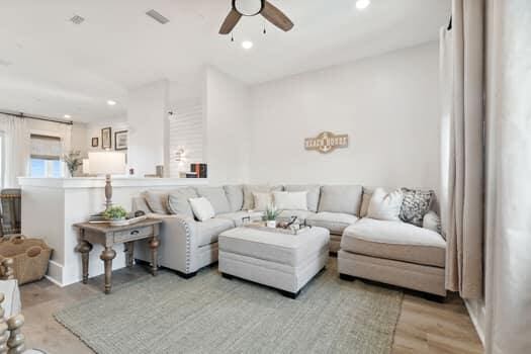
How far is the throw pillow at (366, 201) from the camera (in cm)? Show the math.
Endpoints: (368, 189), (361, 217)
Actual size ~ 43.3 cm
Apparent size = sqrt((368 - 361)**2 + (217 - 189)**2) = 29 px
Focal length ~ 240 px
Depth = focal length * actual size / apparent size = 240 * 43.3 / 29 = 358.3 cm
